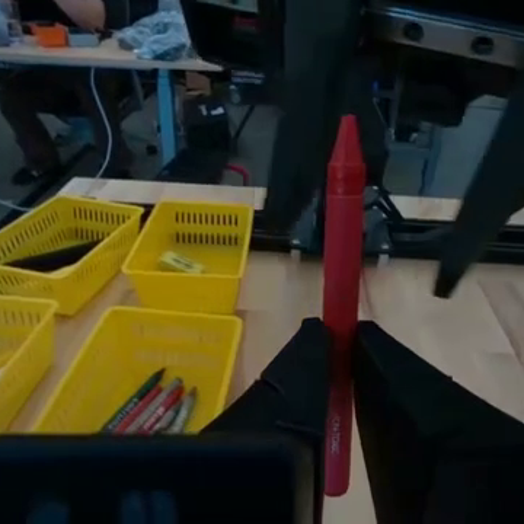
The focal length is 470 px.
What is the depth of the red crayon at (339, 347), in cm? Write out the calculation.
Actual size: about 8.5 cm
Opposite edges: (335, 495), (347, 116)
Apparent size = sqrt((347 - 335)^2 + (495 - 116)^2) = 379 px
Distance = focal length * actual size / apparent size = 470 * 8.5 / 379 = 10.5 cm
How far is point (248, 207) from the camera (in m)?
0.558
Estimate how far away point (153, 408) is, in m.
0.364
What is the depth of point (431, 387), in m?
0.073
